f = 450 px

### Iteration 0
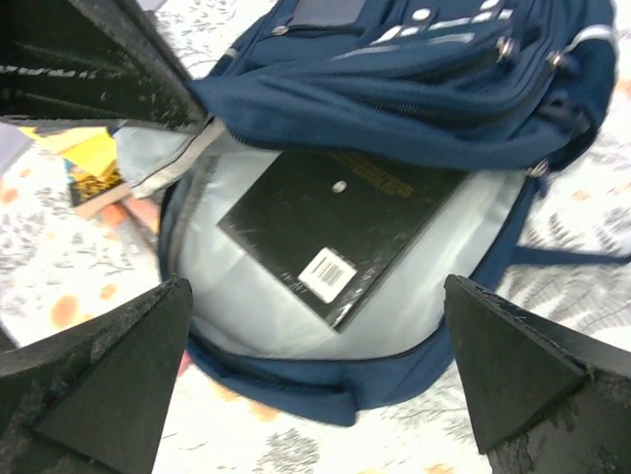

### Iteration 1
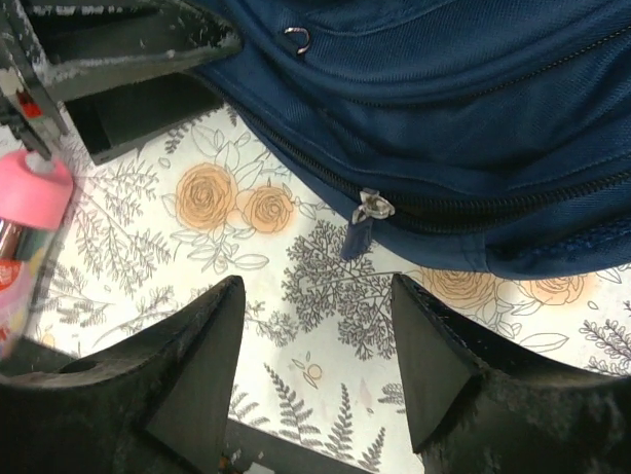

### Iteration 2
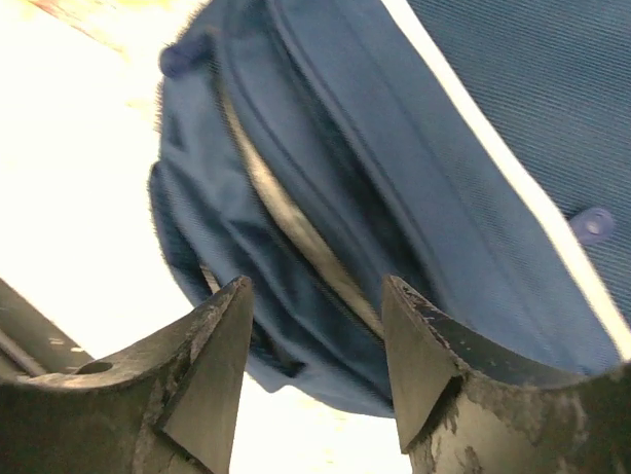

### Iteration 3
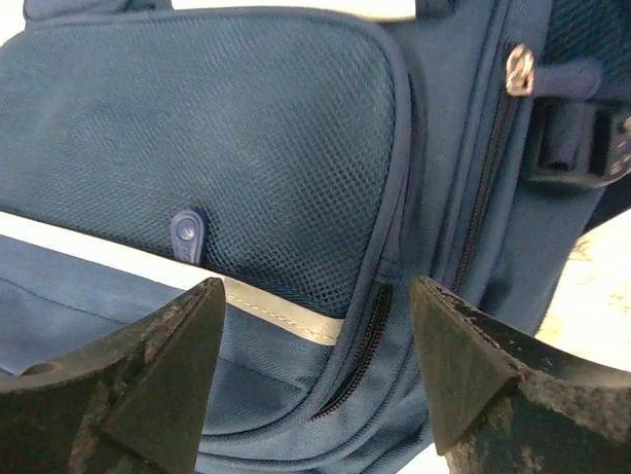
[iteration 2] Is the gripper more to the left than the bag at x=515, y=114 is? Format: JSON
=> {"result": true}
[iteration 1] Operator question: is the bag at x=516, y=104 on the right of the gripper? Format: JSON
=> {"result": true}
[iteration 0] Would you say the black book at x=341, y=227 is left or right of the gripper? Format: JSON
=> {"result": "right"}
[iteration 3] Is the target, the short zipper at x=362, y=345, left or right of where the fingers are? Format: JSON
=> {"result": "right"}
